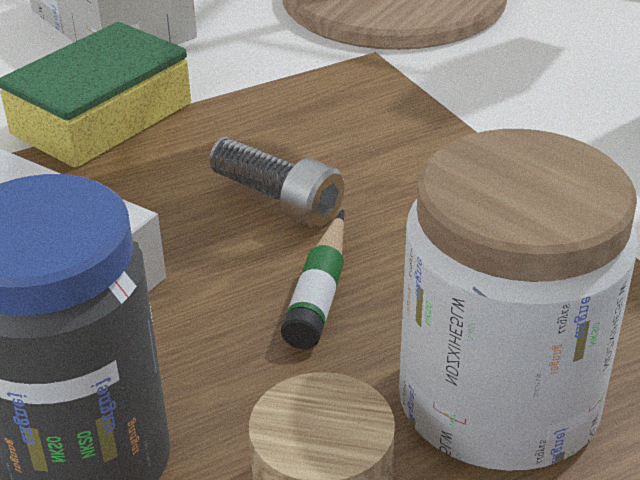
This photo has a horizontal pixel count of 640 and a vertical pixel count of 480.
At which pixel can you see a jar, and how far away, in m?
[514, 295], 0.345 m

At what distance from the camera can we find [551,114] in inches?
23.86

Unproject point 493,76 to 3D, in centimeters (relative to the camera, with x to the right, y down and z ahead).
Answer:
(10.5, -9.9, 64.2)

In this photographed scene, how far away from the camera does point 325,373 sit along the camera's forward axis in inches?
15.53

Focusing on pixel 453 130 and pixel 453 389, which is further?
pixel 453 130

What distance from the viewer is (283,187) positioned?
1.671 feet

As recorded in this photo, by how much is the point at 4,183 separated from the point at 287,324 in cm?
14.1

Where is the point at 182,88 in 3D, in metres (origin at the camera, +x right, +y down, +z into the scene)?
(-0.078, -0.086, 0.606)

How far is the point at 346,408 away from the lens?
380 millimetres

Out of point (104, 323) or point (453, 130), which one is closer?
point (104, 323)

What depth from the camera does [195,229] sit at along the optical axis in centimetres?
52.3

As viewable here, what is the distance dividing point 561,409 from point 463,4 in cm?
37.7

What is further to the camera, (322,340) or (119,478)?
(322,340)

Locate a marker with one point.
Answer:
(315, 289)

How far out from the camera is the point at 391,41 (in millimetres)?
664

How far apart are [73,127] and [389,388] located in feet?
0.747

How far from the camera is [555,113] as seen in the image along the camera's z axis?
607 millimetres

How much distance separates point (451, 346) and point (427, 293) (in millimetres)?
20

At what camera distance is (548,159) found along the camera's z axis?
1.227 feet
